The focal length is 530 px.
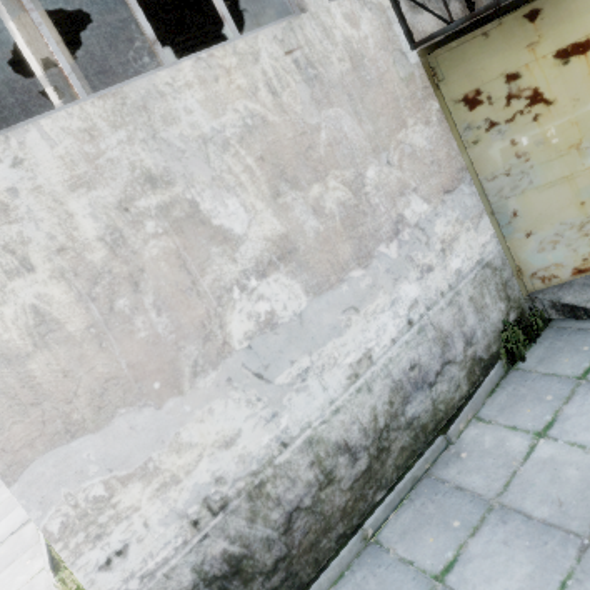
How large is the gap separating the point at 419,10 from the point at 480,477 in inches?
234

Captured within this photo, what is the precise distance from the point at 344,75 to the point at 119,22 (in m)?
16.2

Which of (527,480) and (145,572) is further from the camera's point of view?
(527,480)

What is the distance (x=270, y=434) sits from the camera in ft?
19.1

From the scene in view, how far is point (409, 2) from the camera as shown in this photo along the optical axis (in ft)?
22.2

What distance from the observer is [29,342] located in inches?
182

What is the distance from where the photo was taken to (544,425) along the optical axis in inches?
246

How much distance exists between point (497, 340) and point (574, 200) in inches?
88.8

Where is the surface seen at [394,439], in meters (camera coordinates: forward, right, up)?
(6.72, 1.23, -1.73)

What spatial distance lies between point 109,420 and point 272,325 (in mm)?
1815

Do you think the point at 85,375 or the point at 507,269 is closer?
the point at 85,375

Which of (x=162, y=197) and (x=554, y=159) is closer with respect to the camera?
(x=162, y=197)

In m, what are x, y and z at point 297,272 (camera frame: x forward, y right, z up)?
(5.95, 0.04, 0.28)

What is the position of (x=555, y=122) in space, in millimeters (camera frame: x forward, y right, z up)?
(6801, 3508, 2331)

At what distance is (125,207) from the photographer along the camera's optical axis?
196 inches

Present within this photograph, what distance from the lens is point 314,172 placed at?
604 centimetres

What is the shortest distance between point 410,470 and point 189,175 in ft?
14.0

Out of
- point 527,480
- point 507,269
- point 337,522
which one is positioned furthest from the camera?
point 507,269

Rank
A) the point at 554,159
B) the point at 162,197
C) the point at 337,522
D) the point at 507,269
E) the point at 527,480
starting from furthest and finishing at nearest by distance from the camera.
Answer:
the point at 507,269
the point at 554,159
the point at 337,522
the point at 527,480
the point at 162,197

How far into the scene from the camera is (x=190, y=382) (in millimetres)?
5361

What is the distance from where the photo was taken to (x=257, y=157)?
566 cm

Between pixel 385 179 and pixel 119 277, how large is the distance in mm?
3453

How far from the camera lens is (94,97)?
4.94 meters
